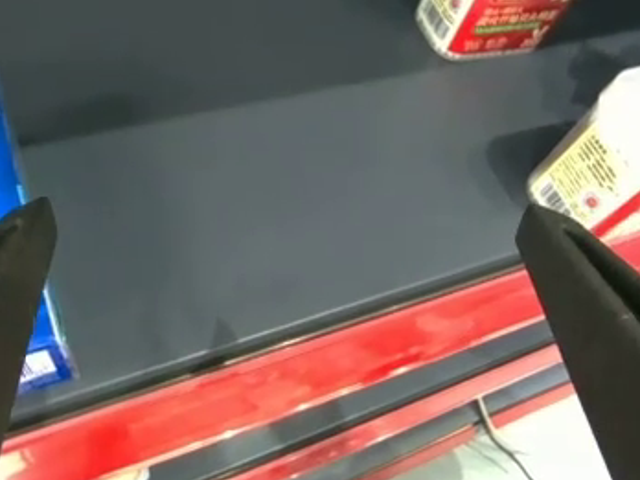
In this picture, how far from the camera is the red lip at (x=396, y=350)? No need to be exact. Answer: 12 in
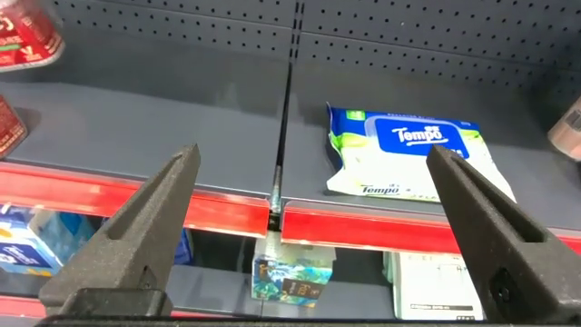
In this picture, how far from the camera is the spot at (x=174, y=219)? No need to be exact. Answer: 4 in
